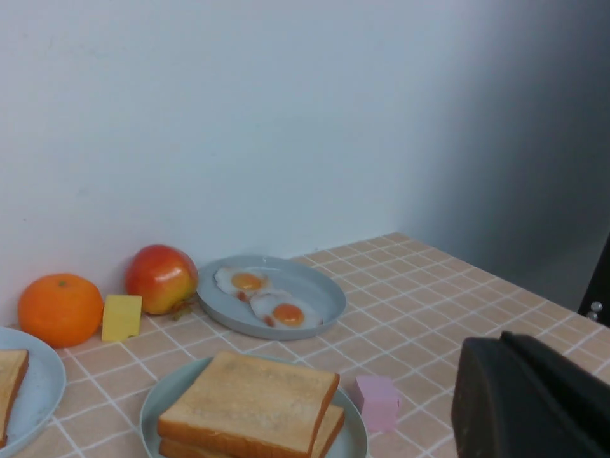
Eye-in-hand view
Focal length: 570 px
Prompt: How much greater is the camera distance to pixel (x=559, y=43) than to pixel (x=16, y=328)?
Response: 24.7in.

Prompt: Please determine whether pixel (x=54, y=53) is closer to the camera than pixel (x=239, y=114). (Y/N)
Response: Y.

Prompt: Say whether pixel (x=262, y=425) is located less than 30in from the camera that shot this. (Y/N)
Response: Y.

Prompt: How far off is pixel (x=87, y=381) from whoever took this picture?
Response: 19.5in.

Prompt: What distance separates pixel (x=149, y=32) from the camera?
Response: 21.2in.

